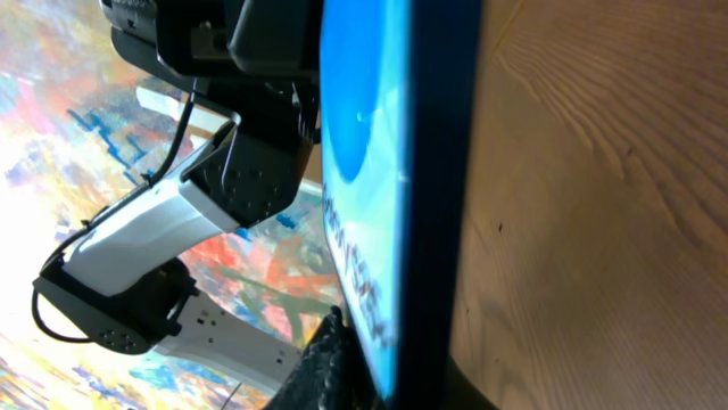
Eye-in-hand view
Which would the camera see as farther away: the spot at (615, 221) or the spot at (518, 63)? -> Farther: the spot at (518, 63)
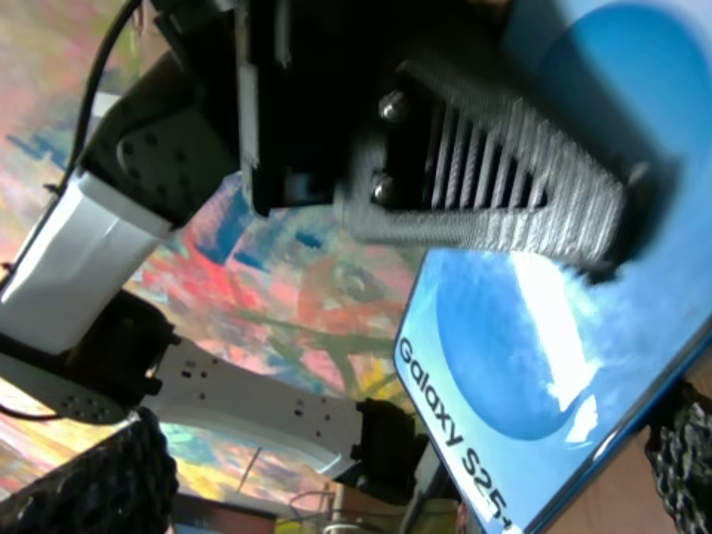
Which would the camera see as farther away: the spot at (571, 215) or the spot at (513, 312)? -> Farther: the spot at (513, 312)
